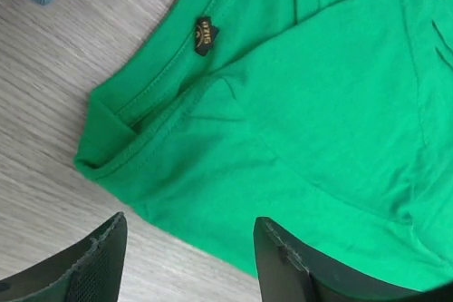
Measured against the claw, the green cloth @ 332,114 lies right.
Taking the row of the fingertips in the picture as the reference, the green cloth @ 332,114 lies above it.
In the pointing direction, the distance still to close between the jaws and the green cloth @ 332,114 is 11 centimetres.
